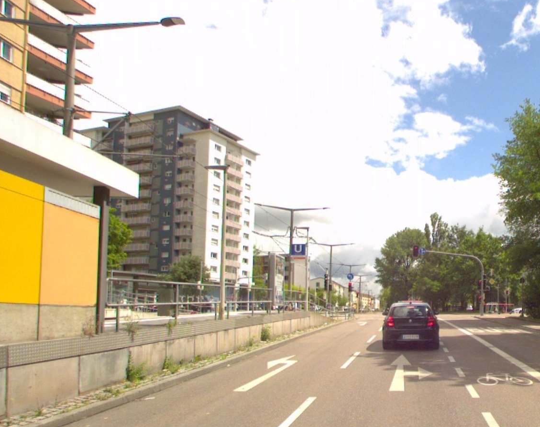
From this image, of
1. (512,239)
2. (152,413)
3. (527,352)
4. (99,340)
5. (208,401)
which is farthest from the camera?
(512,239)

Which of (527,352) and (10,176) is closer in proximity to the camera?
(10,176)

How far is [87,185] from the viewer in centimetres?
861

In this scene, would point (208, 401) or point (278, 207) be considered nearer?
point (208, 401)

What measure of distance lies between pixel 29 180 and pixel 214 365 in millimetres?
4691

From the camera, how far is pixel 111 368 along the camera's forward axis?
8274 millimetres

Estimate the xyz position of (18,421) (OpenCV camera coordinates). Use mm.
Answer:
(-2848, 2458, 6254)

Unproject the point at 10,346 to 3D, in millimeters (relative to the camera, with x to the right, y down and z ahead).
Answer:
(-2991, 1656, 6609)

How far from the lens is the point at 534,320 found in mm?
24131

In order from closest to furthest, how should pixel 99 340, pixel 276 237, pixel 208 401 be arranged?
1. pixel 208 401
2. pixel 99 340
3. pixel 276 237

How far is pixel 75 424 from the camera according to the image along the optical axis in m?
6.40

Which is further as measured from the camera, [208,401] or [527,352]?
[527,352]

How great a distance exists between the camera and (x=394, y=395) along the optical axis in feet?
22.1

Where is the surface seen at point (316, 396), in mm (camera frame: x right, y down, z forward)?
(688, 2796, 7067)

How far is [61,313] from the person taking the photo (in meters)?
7.48

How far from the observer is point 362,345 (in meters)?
14.3

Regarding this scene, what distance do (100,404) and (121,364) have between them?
1598 millimetres

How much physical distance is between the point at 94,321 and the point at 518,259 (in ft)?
73.7

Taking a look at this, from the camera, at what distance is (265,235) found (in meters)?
41.7

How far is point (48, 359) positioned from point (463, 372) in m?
6.83

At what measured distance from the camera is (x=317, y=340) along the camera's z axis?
16976 millimetres

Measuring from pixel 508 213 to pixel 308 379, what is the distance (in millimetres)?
22175

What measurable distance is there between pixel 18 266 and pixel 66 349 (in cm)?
133
